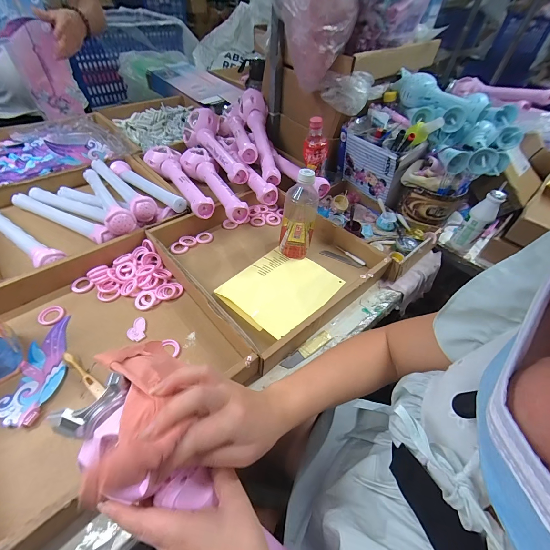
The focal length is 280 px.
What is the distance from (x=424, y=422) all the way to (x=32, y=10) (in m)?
1.159

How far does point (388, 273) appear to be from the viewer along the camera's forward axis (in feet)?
1.952

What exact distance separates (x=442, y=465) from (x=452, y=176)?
0.601 meters

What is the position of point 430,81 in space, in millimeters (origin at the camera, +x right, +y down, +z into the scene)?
(375, -467, 667)

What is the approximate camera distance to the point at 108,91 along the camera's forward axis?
5.692ft

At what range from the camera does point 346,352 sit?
36.6 cm

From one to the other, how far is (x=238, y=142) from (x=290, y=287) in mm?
459

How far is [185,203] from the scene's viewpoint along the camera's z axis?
610 millimetres

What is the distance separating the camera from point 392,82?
0.704 metres

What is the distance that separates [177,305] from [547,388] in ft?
1.658

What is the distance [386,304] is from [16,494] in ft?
1.963

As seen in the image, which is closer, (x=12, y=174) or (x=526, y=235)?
(x=526, y=235)

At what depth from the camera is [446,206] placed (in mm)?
636

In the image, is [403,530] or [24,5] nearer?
[403,530]

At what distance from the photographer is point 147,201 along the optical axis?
1.917 feet

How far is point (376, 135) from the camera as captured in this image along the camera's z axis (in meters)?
0.656

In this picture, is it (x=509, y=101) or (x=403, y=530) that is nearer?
(x=403, y=530)

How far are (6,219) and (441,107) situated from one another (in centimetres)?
102.1

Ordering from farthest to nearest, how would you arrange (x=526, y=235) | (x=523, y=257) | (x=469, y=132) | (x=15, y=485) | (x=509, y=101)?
1. (x=509, y=101)
2. (x=469, y=132)
3. (x=526, y=235)
4. (x=15, y=485)
5. (x=523, y=257)

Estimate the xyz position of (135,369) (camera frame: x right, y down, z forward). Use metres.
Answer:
(-0.135, 0.091, 0.266)

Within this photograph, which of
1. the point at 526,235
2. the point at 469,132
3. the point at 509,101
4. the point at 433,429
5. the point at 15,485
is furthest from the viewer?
the point at 509,101

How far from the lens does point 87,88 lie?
1.656 meters

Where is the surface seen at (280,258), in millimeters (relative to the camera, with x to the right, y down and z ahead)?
(12, -37, 602)
